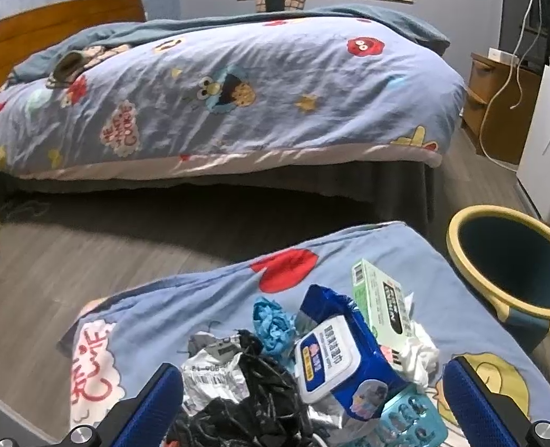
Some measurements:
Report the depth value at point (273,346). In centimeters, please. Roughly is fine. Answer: About 30 centimeters.
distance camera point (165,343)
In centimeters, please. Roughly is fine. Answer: I'd say 34 centimeters.
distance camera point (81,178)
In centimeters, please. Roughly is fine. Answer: I'd say 93 centimeters.
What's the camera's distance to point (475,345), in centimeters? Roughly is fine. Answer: 30 centimeters or so.
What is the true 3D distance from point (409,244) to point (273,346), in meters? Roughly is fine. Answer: ~0.27 meters
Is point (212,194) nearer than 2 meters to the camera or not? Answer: Yes.
